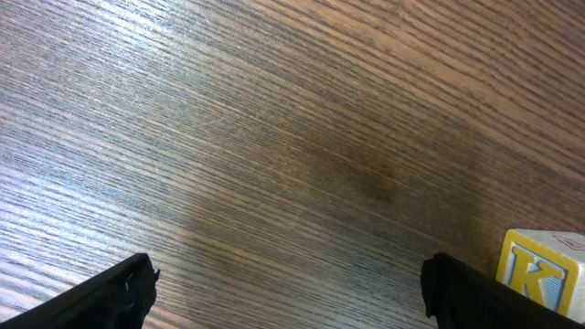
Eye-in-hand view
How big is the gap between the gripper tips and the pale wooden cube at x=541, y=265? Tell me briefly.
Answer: 0.090 m.
